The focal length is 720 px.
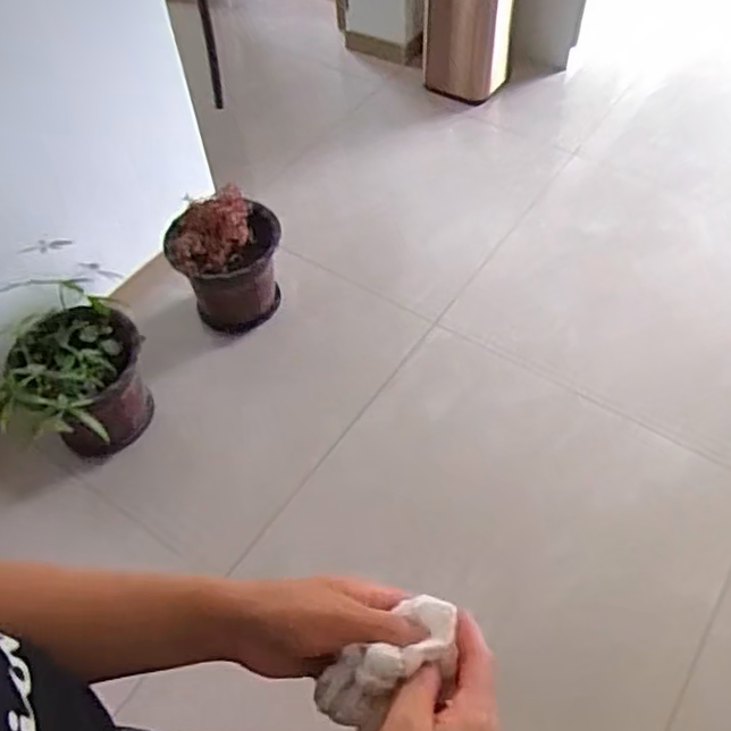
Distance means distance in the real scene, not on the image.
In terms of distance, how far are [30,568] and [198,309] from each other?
130.8 cm

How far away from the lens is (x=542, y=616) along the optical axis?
1383 mm

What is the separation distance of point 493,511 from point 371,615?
1.132 m

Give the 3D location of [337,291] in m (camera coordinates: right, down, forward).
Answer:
(-0.065, -0.174, 1.685)

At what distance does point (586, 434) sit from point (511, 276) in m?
0.470

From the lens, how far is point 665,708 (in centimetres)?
123.9

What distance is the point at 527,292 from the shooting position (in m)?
1.799

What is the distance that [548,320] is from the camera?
1749 mm

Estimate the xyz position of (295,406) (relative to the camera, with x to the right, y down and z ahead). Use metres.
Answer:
(-0.159, 0.094, 1.649)

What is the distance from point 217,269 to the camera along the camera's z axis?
4.886 feet

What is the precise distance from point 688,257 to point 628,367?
1.178 feet

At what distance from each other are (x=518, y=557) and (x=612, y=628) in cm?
21.3

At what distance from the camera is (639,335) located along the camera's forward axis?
1.686 meters

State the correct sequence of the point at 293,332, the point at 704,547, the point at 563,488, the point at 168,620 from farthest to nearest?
1. the point at 293,332
2. the point at 563,488
3. the point at 704,547
4. the point at 168,620

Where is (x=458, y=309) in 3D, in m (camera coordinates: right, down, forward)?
(0.225, -0.137, 1.760)

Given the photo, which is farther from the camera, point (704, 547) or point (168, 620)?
point (704, 547)

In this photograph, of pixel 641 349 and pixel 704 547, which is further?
pixel 641 349

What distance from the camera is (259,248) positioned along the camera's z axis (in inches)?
59.05

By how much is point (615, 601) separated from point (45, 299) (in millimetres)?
1220

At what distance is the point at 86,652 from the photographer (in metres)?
0.424

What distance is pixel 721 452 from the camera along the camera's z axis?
1467 mm

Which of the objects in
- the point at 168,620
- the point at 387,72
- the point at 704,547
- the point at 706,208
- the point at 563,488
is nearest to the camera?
the point at 168,620

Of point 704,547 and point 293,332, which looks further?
point 293,332
